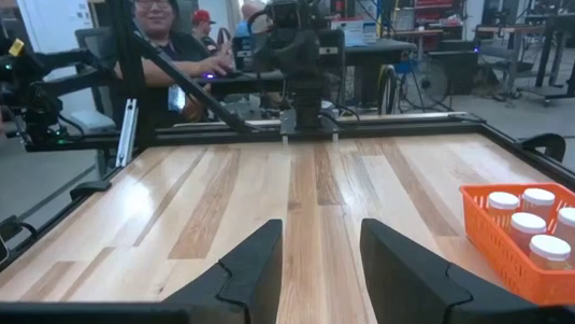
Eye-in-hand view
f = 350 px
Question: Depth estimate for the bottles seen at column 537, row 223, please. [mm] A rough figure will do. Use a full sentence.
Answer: The estimated depth of the bottles seen at column 537, row 223 from the camera is 309 millimetres.

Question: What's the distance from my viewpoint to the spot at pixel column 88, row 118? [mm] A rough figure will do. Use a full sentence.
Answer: The spot at pixel column 88, row 118 is at a depth of 839 millimetres.

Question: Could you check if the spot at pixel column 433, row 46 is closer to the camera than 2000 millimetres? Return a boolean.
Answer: False

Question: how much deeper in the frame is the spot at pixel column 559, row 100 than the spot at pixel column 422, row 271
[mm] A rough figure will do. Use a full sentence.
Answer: The camera's distance to the spot at pixel column 559, row 100 is greater than its distance to the spot at pixel column 422, row 271 by 3677 millimetres.

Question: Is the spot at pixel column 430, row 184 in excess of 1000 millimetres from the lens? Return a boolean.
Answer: False

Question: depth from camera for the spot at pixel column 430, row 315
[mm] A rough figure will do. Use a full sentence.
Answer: The spot at pixel column 430, row 315 is at a depth of 63 millimetres.

